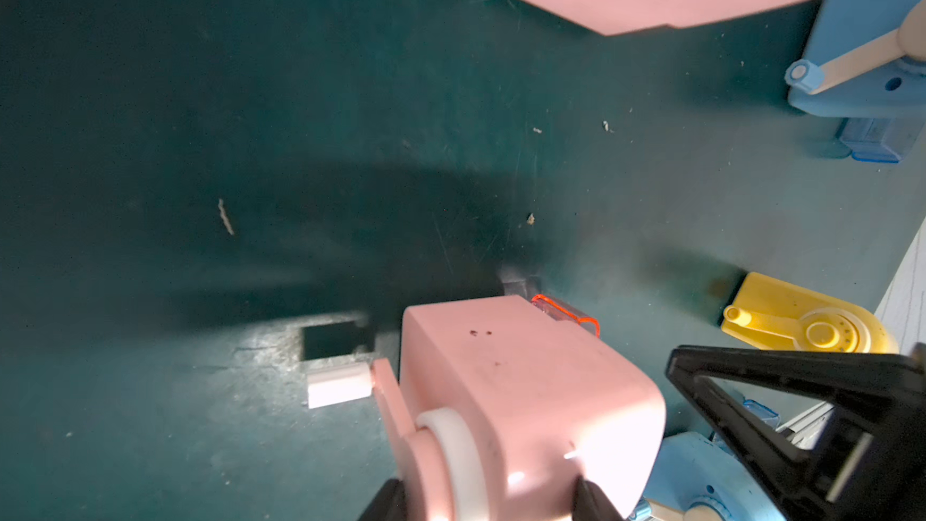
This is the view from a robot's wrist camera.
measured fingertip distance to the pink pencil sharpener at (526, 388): 0.031 m
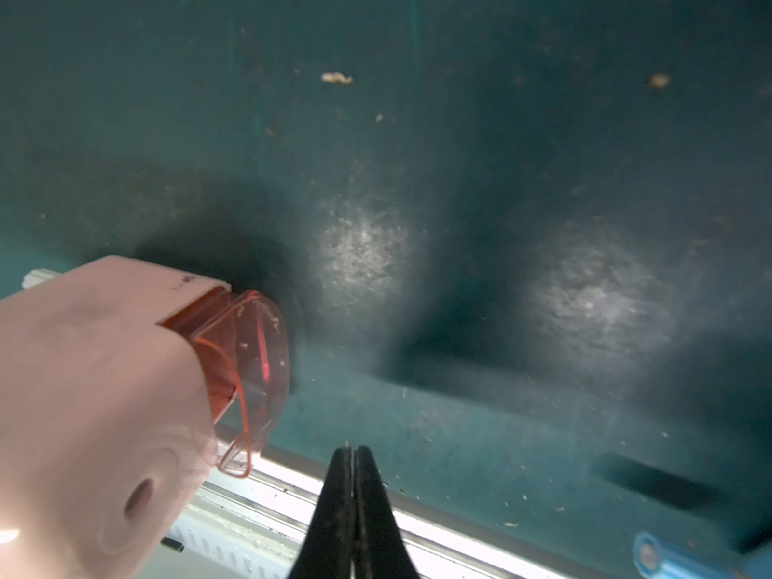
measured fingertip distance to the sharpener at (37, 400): 0.075 m
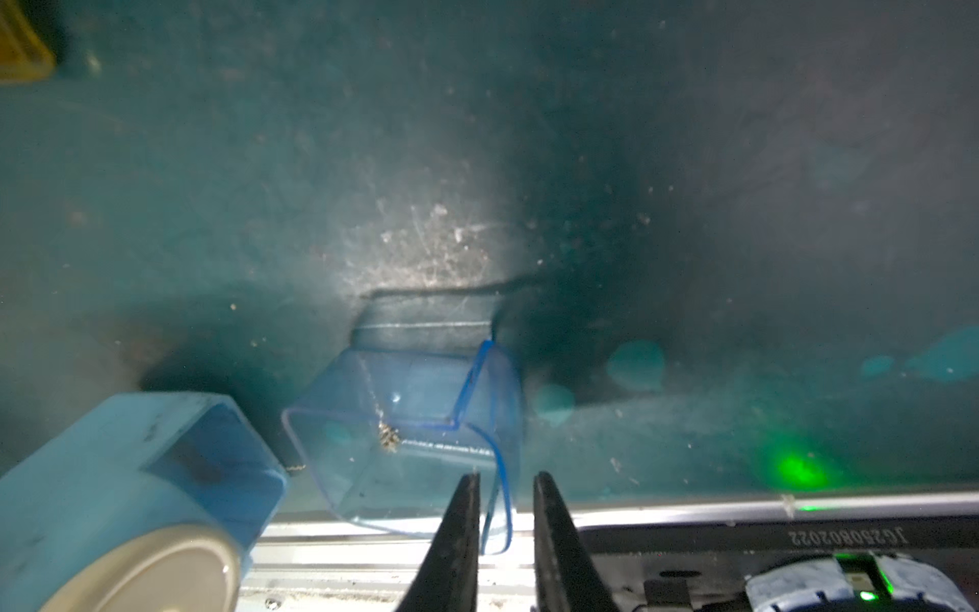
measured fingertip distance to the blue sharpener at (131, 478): 0.099 m
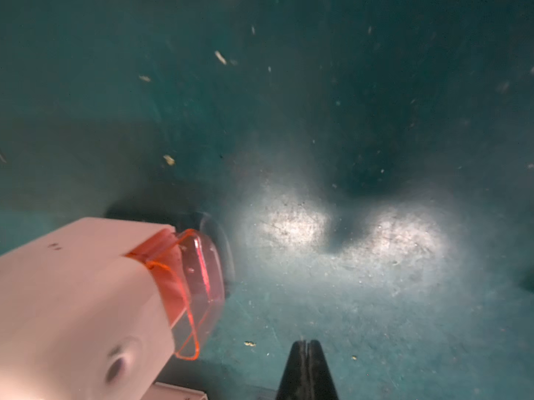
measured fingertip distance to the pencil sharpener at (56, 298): 0.086 m
